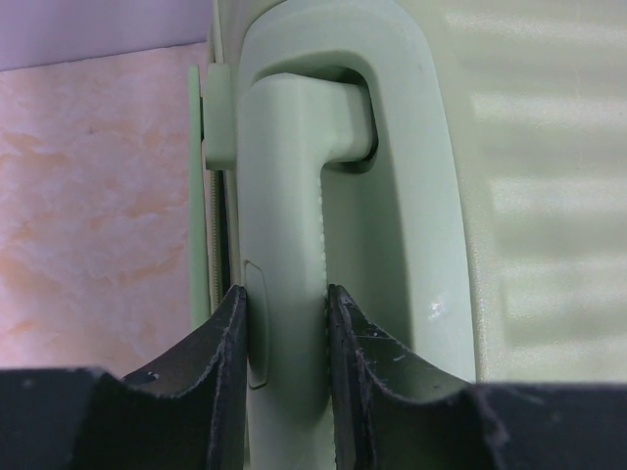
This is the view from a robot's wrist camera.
[request] Which object has the greater depth, the shell at (574,196) or the handle at (290,196)?
[reply] the shell
[request] I need to know: is the spot at (135,130) over 80 cm from the camera? (yes/no)
[reply] no
[request] From where this photo was taken, how far away is the spot at (226,384)?
[reply] about 6.8 cm
[request] Range to the spot at (351,246)?
[reply] about 13.8 cm
[request] Judging by depth only, is the spot at (454,134) nearer to the viewer than the spot at (182,63)? (yes/no)
[reply] yes
